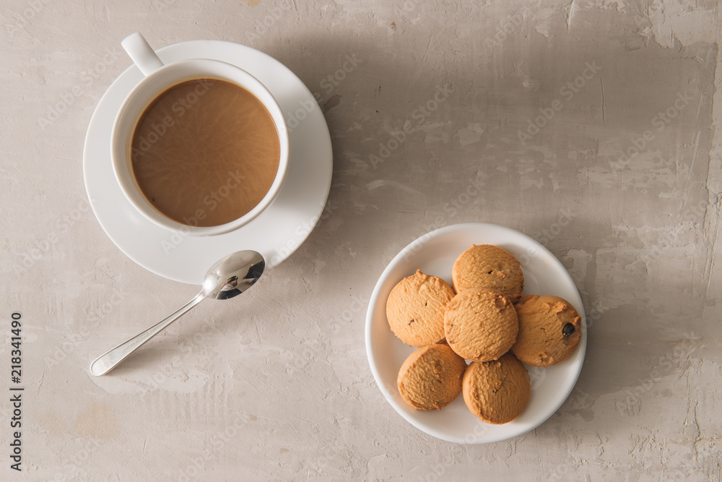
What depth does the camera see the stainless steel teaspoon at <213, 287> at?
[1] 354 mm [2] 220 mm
[1]
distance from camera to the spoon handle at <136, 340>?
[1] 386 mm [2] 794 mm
[1]
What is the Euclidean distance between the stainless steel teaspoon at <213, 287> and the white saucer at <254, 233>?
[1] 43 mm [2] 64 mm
[1]
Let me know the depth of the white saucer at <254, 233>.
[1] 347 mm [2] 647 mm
[1]
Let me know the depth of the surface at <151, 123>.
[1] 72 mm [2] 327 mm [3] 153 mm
[2]
